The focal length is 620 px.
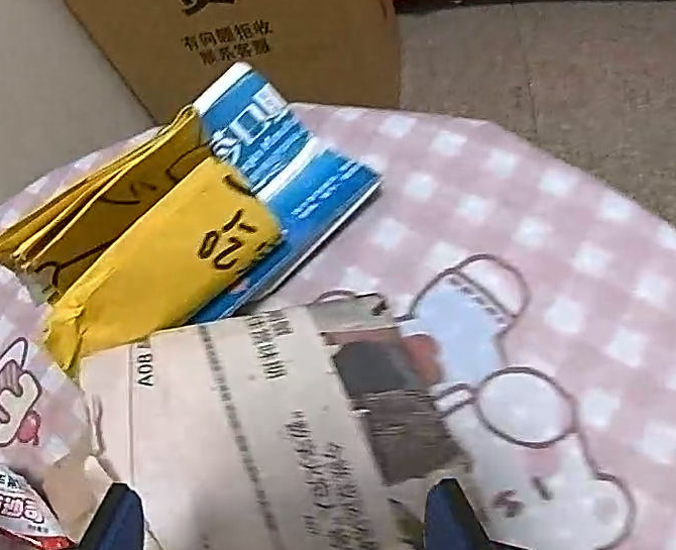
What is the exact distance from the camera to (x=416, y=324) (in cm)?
21.7

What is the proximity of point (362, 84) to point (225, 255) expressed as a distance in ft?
2.986

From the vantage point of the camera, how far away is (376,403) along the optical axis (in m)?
0.191

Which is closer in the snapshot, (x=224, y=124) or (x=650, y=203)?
(x=224, y=124)

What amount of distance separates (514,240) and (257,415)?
111mm

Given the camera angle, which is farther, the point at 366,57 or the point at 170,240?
the point at 366,57

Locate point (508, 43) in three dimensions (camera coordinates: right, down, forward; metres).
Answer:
(0.362, -0.491, 1.221)

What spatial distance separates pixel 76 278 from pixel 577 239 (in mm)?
179

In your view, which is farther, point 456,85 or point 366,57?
point 456,85

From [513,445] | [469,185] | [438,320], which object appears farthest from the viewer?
[469,185]

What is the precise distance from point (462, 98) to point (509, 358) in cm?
106.7

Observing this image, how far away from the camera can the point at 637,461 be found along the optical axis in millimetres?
175

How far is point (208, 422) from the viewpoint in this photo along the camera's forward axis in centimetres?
18.1

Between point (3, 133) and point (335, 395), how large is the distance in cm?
78.9

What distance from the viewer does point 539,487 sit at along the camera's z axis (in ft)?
0.590

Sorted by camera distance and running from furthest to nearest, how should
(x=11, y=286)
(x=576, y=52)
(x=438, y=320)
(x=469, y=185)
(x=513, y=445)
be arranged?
(x=576, y=52), (x=11, y=286), (x=469, y=185), (x=438, y=320), (x=513, y=445)

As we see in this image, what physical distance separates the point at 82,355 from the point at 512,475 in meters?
0.144

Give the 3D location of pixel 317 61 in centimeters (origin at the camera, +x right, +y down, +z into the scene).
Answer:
(-3.0, -35.8, 99.9)

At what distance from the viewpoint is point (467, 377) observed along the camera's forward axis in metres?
0.203

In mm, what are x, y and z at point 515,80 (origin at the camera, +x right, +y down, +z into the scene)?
(355, -392, 1170)

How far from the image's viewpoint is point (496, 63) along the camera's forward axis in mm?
1204

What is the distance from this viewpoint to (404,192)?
0.801ft

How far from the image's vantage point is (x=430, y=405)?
19.4cm
